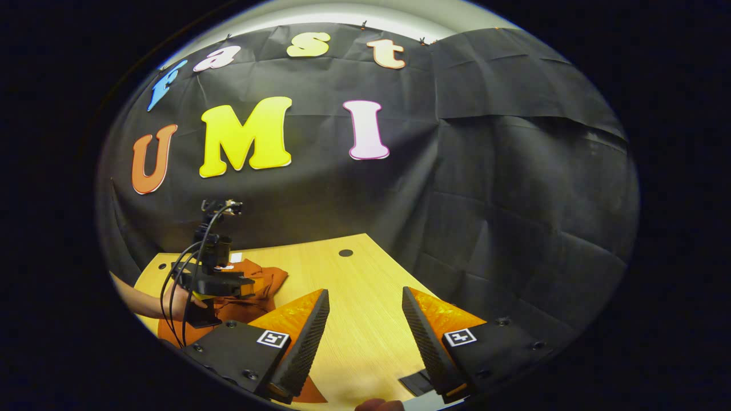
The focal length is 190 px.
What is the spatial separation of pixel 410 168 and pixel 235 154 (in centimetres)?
75.6

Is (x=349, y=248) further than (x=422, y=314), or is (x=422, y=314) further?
(x=349, y=248)

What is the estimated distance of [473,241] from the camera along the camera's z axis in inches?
28.96

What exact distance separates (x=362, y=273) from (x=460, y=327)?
499 millimetres

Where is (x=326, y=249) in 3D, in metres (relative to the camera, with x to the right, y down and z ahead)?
(-0.158, 0.177, 0.705)

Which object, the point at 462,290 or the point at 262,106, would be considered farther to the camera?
the point at 462,290

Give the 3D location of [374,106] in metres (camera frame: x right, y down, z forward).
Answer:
(0.037, -0.521, 0.684)

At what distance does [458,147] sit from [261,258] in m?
1.020

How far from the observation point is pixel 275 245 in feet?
2.317

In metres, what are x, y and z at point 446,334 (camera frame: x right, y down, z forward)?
(0.041, 0.072, 0.066)

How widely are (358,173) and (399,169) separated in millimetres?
205

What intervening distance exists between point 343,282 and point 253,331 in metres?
0.472

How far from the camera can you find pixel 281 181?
61.0 cm

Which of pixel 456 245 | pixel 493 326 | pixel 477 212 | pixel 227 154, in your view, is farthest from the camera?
pixel 456 245

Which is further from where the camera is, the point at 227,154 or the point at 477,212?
the point at 477,212

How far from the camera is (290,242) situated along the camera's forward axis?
0.730m

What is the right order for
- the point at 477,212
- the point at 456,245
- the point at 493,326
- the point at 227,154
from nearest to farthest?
1. the point at 493,326
2. the point at 227,154
3. the point at 477,212
4. the point at 456,245

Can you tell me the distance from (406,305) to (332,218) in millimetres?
663

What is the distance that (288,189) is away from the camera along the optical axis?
2.072ft

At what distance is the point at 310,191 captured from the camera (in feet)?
2.212

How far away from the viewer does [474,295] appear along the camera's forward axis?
2.319 ft

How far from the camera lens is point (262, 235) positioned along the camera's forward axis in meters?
0.661

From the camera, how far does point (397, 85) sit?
2.297 ft
